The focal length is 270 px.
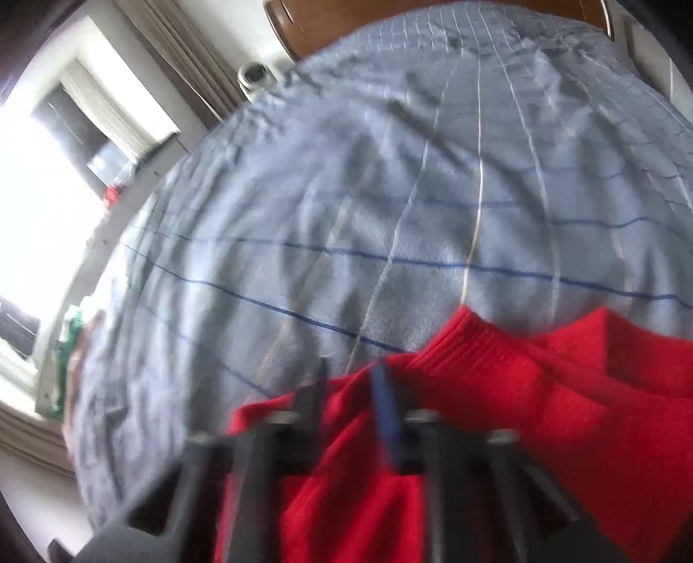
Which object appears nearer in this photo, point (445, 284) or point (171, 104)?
point (445, 284)

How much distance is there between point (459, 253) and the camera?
5.41 inches

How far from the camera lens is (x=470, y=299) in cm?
12.2

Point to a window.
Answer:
(48, 182)

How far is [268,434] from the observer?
68 millimetres

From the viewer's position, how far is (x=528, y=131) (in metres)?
0.172

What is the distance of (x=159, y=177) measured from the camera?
54.20 inches

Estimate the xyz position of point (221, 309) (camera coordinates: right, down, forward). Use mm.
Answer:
(-102, 9, 194)

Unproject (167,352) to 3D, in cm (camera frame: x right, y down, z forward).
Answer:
(-16.1, 4.8, 19.2)

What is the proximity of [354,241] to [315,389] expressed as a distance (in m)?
0.109

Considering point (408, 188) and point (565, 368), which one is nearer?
point (565, 368)

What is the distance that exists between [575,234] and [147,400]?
350 millimetres

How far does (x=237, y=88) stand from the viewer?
55.63 inches

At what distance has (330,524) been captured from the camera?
8.5cm

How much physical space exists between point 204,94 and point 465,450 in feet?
7.450

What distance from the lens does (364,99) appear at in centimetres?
33.1

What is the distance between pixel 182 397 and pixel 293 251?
139 mm

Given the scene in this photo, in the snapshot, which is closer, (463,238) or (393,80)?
(463,238)
